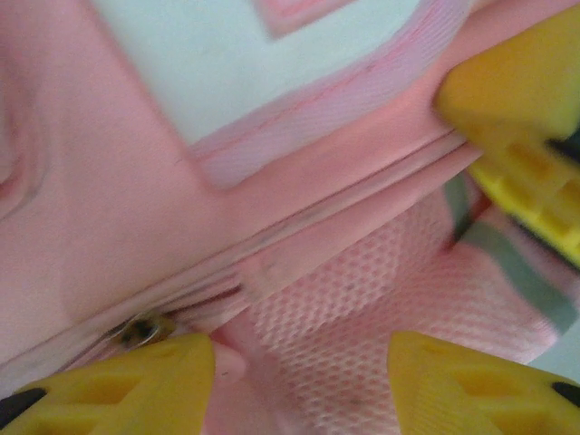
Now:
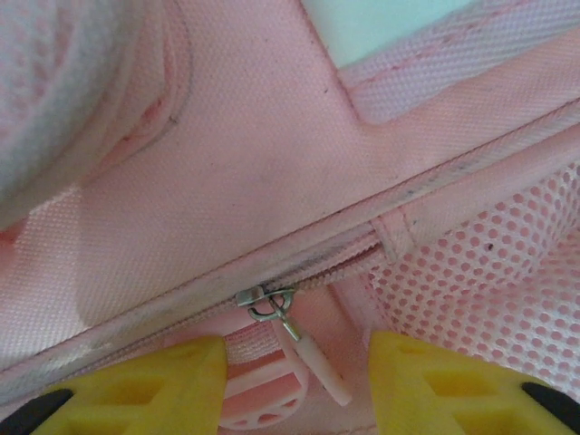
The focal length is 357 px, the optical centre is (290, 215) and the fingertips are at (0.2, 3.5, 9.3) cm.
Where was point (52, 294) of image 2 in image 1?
out of view
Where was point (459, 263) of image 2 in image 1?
[320, 302]
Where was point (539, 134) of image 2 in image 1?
[372, 188]
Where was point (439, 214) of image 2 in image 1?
[293, 257]
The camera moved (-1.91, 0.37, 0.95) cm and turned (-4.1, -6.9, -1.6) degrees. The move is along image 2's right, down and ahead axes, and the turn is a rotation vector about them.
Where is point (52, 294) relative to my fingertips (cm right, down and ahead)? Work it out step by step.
Match in image 1: out of view, so can't triangulate
Estimated depth ≈ 7.6 cm
Right of the camera = (x - centre x) × depth / focal length = (52 - 290) × 7.6 / 357 = -5.1 cm
Down from the camera = (y - centre y) × depth / focal length = (294 - 215) × 7.6 / 357 = 1.7 cm
Offset = (right, down, depth) - fingertips = (-5.1, 1.7, 7.6) - (0.2, 3.5, 9.3) = (-5.3, -1.8, -1.7) cm
Would closing now pinch that exact spot? no
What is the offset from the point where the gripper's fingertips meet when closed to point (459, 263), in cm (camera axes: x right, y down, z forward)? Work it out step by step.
Match in image 1: (320, 302)
Lens distortion: small
Without the rotation = (320, 302) rotated by (4.1, 6.9, 1.6) degrees = (361, 278)
Shift in x = 361 - 459 = -98 px
Pixels from centre = 361 - 290 = 71 px
Depth = (focal length × move right - pixels from centre × move ahead) / shift = (357 × (-1.91) - 71 × 0.95) / (-98) = (-681.87 - 67.45) / (-98) = -749.32 / (-98) = 7.6 cm
Right of the camera = (x - centre x) × depth / focal length = (459 - 290) × 7.6 / 357 = 3.6 cm
Down from the camera = (y - centre y) × depth / focal length = (263 - 215) × 7.6 / 357 = 1.0 cm
Offset = (right, down, depth) - fingertips = (3.6, 1.0, 7.6) - (0.2, 3.5, 9.3) = (3.4, -2.5, -1.7) cm
Would closing now pinch that exact spot? no
